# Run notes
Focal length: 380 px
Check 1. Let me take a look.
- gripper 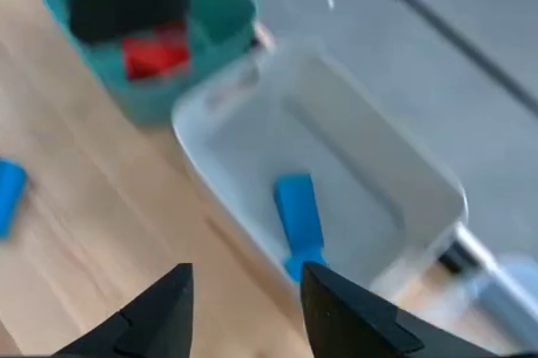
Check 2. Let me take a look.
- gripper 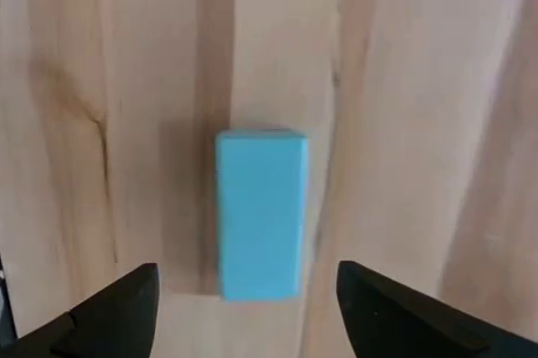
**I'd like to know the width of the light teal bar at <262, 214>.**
3.1 cm

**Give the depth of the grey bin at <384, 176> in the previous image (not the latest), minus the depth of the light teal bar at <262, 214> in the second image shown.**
19.6 cm

